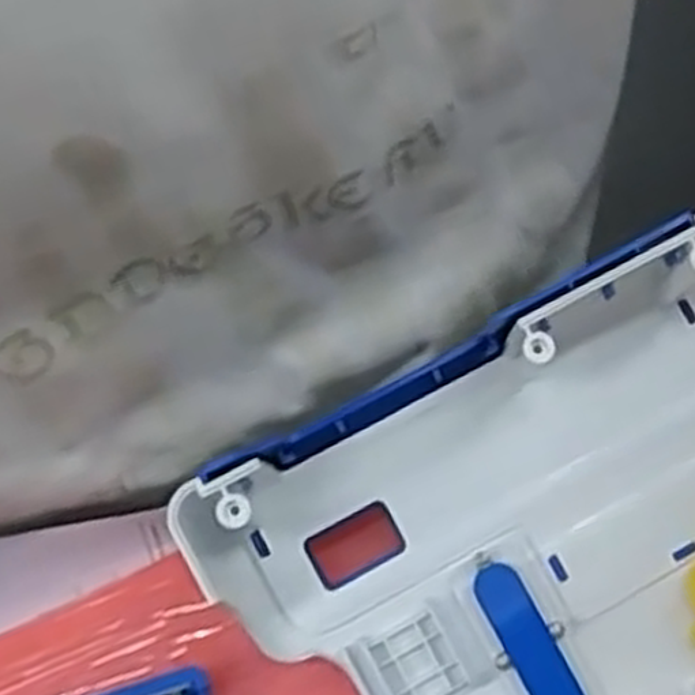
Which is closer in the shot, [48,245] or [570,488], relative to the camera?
[48,245]

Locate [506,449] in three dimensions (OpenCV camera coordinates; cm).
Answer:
(5.0, 3.2, 32.7)

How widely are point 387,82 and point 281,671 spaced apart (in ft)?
0.593

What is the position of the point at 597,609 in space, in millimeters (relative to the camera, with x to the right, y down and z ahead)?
(76, 80, 313)

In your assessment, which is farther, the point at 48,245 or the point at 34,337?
the point at 34,337

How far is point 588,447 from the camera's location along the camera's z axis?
12.83 inches

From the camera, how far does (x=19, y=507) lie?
1.118ft

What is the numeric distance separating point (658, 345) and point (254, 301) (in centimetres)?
13.1

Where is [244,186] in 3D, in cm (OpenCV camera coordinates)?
(-2.6, -4.3, 29.3)

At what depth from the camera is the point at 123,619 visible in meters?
0.349

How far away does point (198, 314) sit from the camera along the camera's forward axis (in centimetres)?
33.2

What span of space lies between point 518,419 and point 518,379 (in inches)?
0.50

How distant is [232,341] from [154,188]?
82mm

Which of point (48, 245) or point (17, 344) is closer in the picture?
point (48, 245)

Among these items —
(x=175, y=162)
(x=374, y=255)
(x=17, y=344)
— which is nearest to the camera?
(x=175, y=162)

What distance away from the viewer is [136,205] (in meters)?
0.275

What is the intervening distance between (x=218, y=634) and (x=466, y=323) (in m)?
0.135

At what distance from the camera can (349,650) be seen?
31.3 cm

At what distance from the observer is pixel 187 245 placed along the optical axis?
12.08 inches

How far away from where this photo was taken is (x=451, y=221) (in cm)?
34.9

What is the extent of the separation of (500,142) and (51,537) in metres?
0.194

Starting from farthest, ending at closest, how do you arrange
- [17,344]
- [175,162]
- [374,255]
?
[374,255] > [17,344] > [175,162]

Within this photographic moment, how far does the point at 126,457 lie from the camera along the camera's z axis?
345 mm
